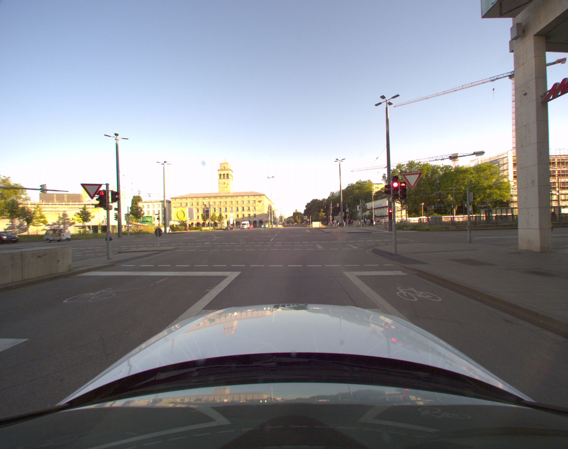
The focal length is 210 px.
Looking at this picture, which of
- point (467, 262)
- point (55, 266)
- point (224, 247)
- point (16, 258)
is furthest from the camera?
point (224, 247)

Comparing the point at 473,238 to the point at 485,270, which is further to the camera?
the point at 473,238

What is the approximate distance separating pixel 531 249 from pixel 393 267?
24.5 ft

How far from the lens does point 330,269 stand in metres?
7.16

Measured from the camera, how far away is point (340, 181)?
46.0 metres

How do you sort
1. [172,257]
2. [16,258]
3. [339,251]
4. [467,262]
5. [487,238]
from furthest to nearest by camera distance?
[487,238] > [339,251] > [172,257] > [467,262] > [16,258]

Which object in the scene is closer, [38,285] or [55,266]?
[38,285]

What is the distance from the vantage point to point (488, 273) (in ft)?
19.2

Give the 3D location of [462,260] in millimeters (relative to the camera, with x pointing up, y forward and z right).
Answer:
(-1376, 7884, 6473)

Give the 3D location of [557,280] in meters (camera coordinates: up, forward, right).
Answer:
(-1.36, 5.09, 6.46)

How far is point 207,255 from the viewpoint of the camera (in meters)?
10.3

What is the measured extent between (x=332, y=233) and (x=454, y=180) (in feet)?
209

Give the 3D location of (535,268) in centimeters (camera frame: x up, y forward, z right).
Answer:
(-136, 654, 762)

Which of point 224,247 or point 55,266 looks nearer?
point 55,266

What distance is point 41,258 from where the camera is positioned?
591cm

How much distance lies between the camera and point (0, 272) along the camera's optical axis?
5.10 m

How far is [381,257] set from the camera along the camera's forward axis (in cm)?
932

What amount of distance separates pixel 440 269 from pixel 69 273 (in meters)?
11.1

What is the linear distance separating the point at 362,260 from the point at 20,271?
33.9 ft

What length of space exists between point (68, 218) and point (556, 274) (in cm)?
8798

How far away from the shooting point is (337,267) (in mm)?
7338

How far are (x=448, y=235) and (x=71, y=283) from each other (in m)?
23.2

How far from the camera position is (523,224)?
9.69 m
